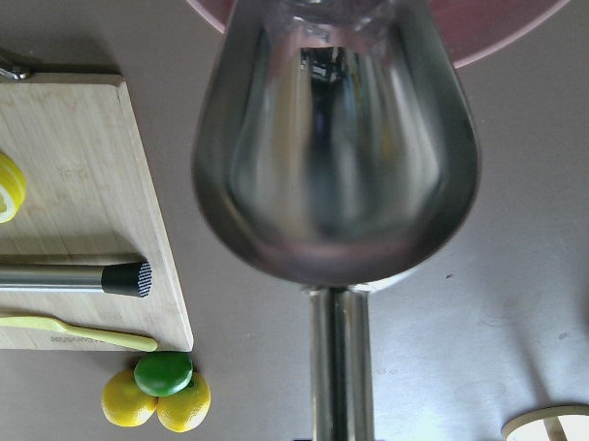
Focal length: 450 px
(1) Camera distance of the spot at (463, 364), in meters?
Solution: 0.561 meters
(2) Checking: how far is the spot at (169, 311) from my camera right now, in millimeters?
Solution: 461 millimeters
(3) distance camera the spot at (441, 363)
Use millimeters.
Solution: 560 millimeters
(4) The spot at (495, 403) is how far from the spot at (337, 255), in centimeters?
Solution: 63.1 centimeters
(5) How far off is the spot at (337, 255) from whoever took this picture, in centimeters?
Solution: 12.5 centimeters
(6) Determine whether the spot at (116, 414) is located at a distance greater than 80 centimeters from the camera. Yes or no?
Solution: no
